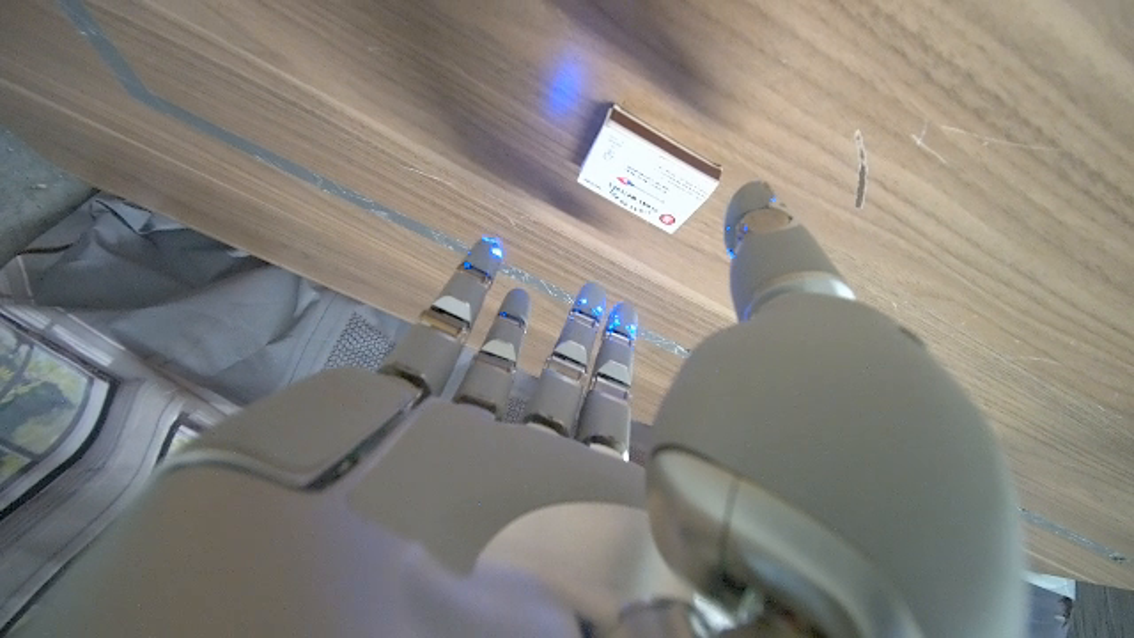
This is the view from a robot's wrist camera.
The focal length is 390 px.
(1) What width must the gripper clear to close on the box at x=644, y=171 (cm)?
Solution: Around 3.5 cm across.
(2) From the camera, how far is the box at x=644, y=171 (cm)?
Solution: The box at x=644, y=171 sits about 16.9 cm away.
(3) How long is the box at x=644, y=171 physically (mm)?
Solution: 53 mm, roughly.
